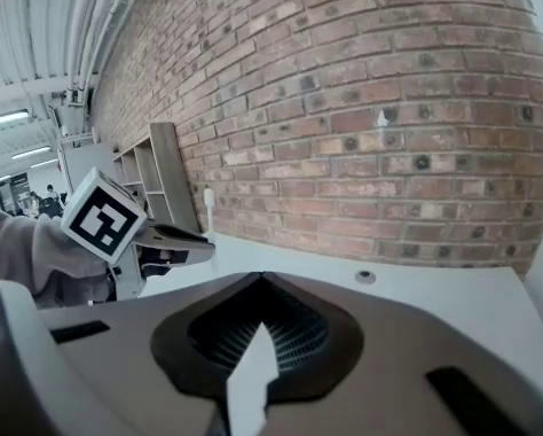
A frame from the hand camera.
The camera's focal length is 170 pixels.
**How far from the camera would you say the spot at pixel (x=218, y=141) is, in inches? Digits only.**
23.8

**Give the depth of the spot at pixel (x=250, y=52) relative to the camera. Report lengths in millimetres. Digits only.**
386

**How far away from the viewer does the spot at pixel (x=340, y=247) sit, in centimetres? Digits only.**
53.4

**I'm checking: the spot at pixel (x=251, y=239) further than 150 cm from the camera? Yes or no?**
No

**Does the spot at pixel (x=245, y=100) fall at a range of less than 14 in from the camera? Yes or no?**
No

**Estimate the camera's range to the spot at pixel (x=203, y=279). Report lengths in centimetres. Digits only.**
55.3

